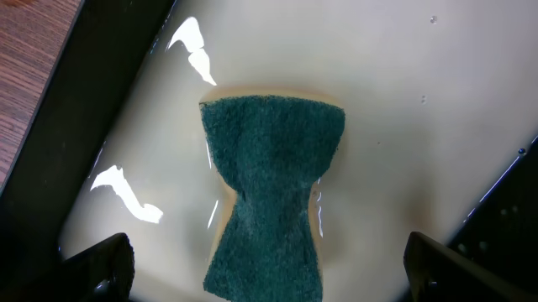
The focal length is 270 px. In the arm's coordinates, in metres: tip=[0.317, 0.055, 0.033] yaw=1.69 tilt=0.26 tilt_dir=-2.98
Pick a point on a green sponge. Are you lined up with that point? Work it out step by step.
Green sponge: pixel (273, 133)
Going straight down, the gripper lands at: (267, 222)
Gap right in the image ≈ 0.002 m
Gap up in the image ≈ 0.038 m
Image right, in the arm's axes = (cos(yaw), sin(yaw)) = (cos(1.69), sin(1.69)) = (-0.119, 0.993)
Image up, in the arm's axes = (-sin(yaw), cos(yaw)) = (-0.993, -0.119)
Move = gap right × image right + gap up × image up = 0.002 × (-0.119, 0.993) + 0.038 × (-0.993, -0.119) = (-0.038, -0.003) m
Goal = tip + move = (0.317, 0.055) + (-0.038, -0.003) = (0.279, 0.052) m
Distance to move = √((-0.038)² + (-0.003)²) = 0.038 m
Lined up (within 0.02 m)? 0.038 ≥ 0.02, so no
